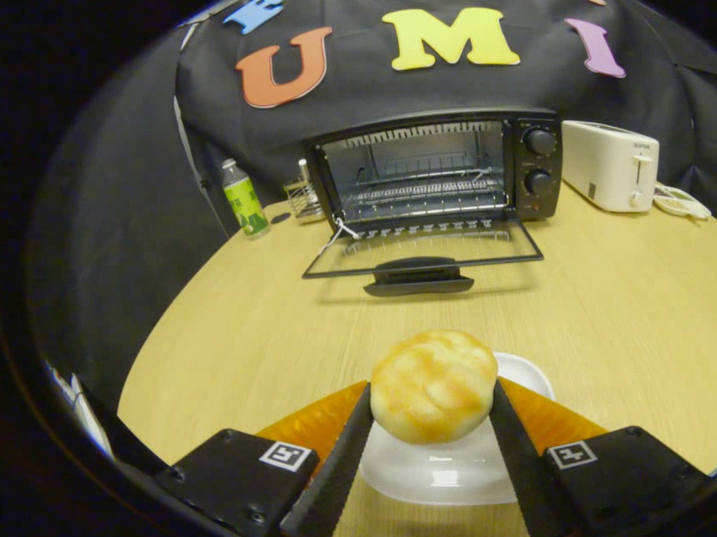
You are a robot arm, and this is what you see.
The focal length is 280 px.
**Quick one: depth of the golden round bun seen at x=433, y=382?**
Estimated at 11 centimeters.

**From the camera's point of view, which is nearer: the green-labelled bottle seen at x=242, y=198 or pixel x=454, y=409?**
I'd say pixel x=454, y=409.

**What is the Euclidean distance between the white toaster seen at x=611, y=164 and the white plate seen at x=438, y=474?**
Close to 48 centimeters.

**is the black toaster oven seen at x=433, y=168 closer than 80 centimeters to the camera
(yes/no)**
Yes

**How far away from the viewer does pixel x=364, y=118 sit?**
I'd say 62 centimeters.

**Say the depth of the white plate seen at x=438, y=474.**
Roughly 13 centimeters from the viewpoint.

